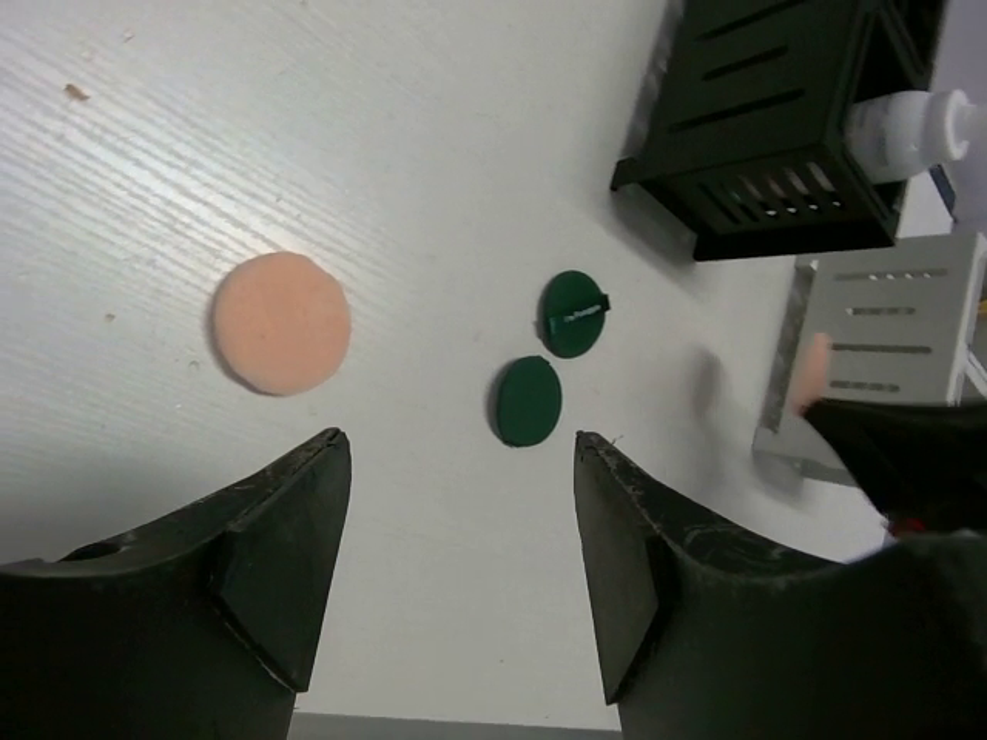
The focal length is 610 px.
Would you say the green disc seen at <529, 389> is less than 9 centimeters from the gripper's fingertips?
Answer: no
How far is the fingertip position from the white bottle seen at <902, 134> (cm)? Just the number.
Answer: 29.6
